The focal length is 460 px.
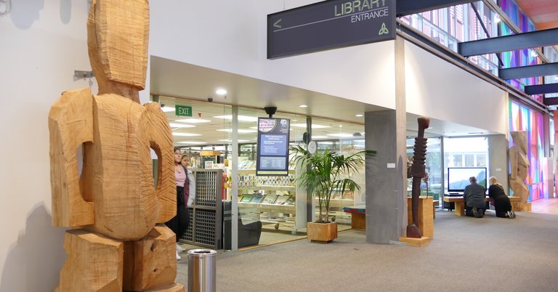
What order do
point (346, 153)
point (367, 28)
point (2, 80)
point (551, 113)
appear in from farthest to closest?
point (551, 113)
point (346, 153)
point (367, 28)
point (2, 80)

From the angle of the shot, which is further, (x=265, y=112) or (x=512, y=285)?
(x=265, y=112)

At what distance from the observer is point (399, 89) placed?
7531 millimetres

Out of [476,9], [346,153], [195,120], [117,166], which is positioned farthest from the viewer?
[476,9]

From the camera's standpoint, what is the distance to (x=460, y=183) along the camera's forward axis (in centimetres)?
1304

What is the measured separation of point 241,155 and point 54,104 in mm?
4713

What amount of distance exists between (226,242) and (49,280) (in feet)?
12.9

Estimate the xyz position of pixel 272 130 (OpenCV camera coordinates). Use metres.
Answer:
(-0.10, -0.24, 7.04)

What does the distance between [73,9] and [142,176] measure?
1457mm

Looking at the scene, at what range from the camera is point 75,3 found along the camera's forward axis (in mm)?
3104

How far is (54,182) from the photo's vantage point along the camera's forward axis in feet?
7.55

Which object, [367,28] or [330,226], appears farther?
[330,226]

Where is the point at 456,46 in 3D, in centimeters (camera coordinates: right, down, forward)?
(416, -234, 1086)

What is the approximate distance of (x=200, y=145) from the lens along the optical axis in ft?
22.8

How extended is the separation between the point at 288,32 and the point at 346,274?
271 centimetres

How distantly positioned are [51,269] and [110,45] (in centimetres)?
145

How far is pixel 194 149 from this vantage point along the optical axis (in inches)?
275

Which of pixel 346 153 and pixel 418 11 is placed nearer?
pixel 418 11

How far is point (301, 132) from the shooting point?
820cm

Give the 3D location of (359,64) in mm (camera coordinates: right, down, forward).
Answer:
(1163, -1184, 6719)

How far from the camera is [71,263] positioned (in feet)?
7.54

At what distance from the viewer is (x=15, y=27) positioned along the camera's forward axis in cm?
278

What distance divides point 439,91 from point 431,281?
521 cm
